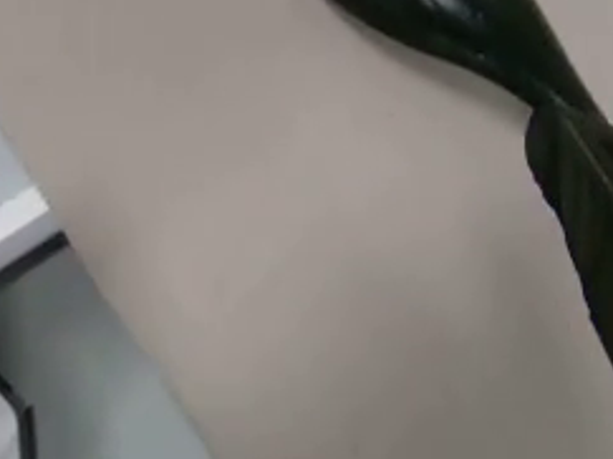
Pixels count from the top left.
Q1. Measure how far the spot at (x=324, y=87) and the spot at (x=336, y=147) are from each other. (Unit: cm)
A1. 1.5 centimeters

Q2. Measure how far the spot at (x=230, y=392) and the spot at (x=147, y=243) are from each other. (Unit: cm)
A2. 3.7 centimeters

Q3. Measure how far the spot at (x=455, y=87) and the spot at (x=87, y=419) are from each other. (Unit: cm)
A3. 78.3 centimeters

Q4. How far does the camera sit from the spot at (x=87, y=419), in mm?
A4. 894 millimeters

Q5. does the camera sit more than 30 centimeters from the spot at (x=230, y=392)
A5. no

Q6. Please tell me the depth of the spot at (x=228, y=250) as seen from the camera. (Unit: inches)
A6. 7.2 inches

